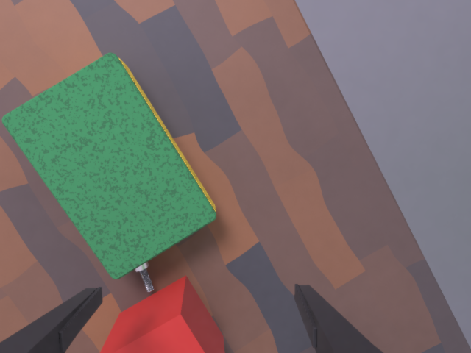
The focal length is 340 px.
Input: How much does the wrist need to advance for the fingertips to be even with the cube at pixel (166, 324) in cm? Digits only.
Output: 2.0
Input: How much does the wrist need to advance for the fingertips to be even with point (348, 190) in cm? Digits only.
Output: 8.3
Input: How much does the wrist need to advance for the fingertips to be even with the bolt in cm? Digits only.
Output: 6.4
